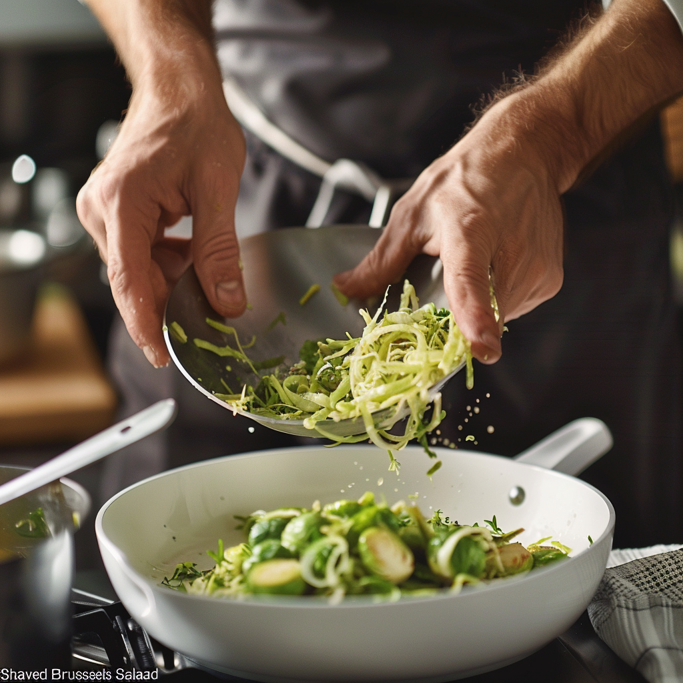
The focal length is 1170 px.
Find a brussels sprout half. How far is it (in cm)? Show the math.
Location: (385, 555)
Endpoints: (363, 533), (409, 575)
Span in pixels = √((409 - 363)² + (575 - 533)²) = 62 px
Real span ≈ 3.4 cm
Depth = focal length · real span / span in pixels = 1170 · 3.4 / 62 = 64.2 cm
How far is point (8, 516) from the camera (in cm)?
66.7
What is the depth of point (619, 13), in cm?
88.4
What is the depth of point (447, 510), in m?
0.812
